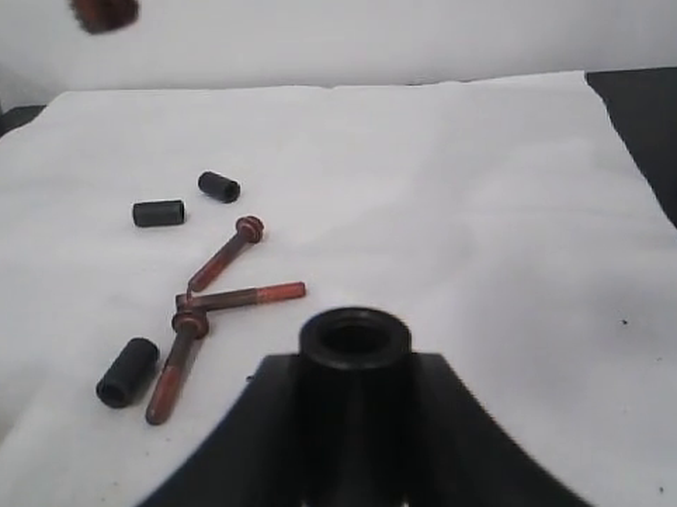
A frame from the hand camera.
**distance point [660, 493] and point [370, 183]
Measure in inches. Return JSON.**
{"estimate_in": 12.8}

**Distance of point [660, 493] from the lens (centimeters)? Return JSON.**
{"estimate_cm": 27.3}

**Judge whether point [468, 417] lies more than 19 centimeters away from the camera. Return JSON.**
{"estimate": false}

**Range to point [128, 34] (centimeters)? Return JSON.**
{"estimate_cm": 80.8}

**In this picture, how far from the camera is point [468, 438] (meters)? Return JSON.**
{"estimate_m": 0.087}

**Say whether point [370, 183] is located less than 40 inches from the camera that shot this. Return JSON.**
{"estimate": true}

